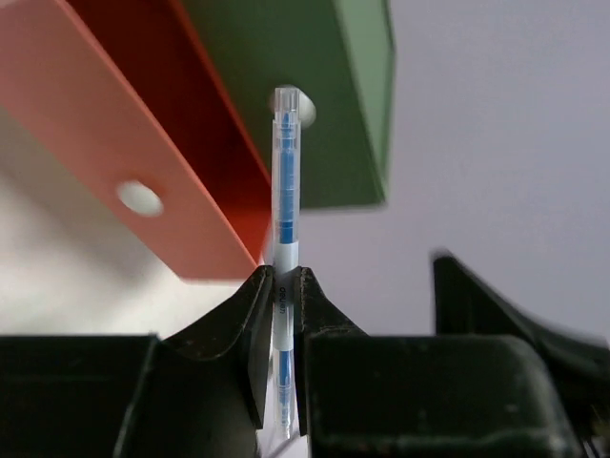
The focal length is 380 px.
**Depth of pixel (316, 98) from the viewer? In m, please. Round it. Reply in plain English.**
Pixel (316, 98) sits 0.20 m from the camera.

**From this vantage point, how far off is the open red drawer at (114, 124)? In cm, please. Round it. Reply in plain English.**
The open red drawer at (114, 124) sits 16 cm from the camera.

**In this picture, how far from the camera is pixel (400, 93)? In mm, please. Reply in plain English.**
Pixel (400, 93) sits 489 mm from the camera.

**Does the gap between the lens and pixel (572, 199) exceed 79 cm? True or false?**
false

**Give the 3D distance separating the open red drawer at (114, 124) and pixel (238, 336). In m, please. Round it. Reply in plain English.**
Taking depth into account, the open red drawer at (114, 124) and pixel (238, 336) are 0.13 m apart.

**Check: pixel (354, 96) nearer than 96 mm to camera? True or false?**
false

